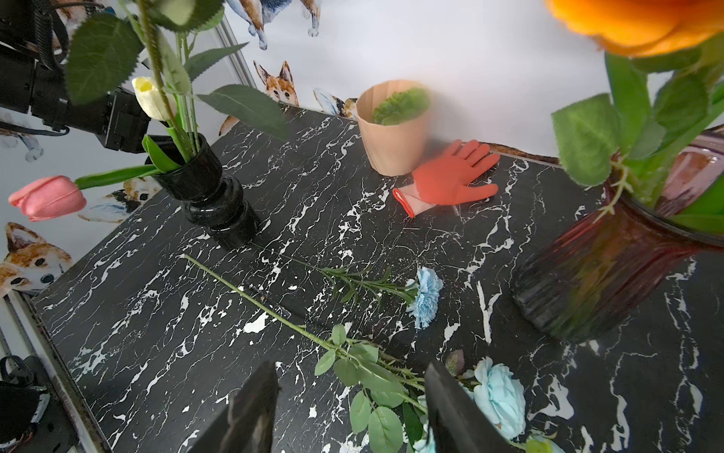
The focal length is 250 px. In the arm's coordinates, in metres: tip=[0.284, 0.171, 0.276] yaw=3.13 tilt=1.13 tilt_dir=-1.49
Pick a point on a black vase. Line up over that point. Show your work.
Black vase: at (209, 192)
Where the gripper would land: (390, 417)
Error right in the picture ≈ -0.252 m
Error up in the picture ≈ 0.264 m
Picture right, in the arm's axes = (cos(yaw), sin(yaw)) = (cos(3.13), sin(3.13)) = (-1.000, 0.012)
Picture up, in the arm's axes = (-sin(yaw), cos(yaw)) = (-0.012, -1.000)
Move = error right × picture right + error up × picture up = -0.252 × (-1.000, 0.012) + 0.264 × (-0.012, -1.000) = (0.249, -0.267) m
Goal = tip + move = (0.284, 0.171) + (0.249, -0.267) = (0.533, -0.096) m
Distance to move = √(0.249² + (-0.267)²) = 0.365 m
Lined up before moving (within 0.02 m)? 0.365 ≥ 0.02, so no
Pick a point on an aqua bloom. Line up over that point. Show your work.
Aqua bloom: at (499, 393)
Where the gripper would land: (390, 417)
Error right in the picture ≈ 0.109 m
Error up in the picture ≈ 0.015 m
Picture right, in the arm's axes = (cos(yaw), sin(yaw)) = (cos(3.13), sin(3.13)) = (-1.000, 0.012)
Picture up, in the arm's axes = (-sin(yaw), cos(yaw)) = (-0.012, -1.000)
Move = error right × picture right + error up × picture up = 0.109 × (-1.000, 0.012) + 0.015 × (-0.012, -1.000) = (-0.109, -0.014) m
Goal = tip + move = (0.284, 0.171) + (-0.109, -0.014) = (0.175, 0.157) m
Distance to move = √((-0.109)² + (-0.014)²) = 0.110 m
Lined up before moving (within 0.02 m)? 0.110 ≥ 0.02, so no
